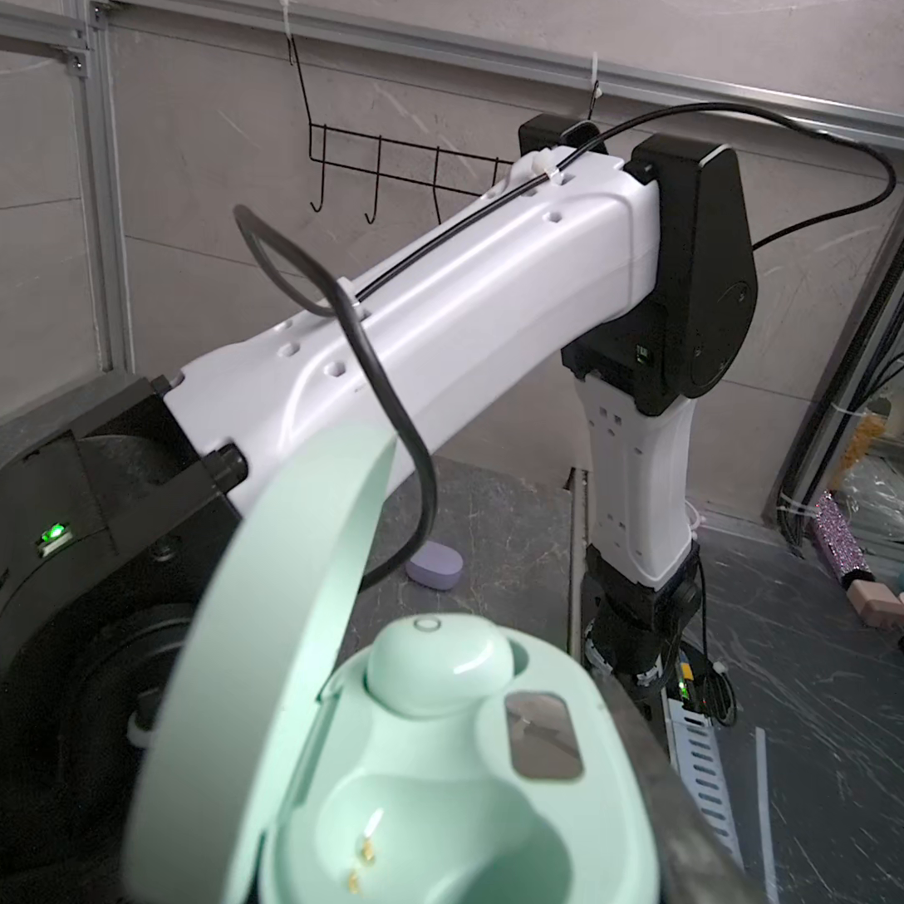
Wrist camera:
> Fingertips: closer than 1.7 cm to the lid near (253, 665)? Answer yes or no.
No
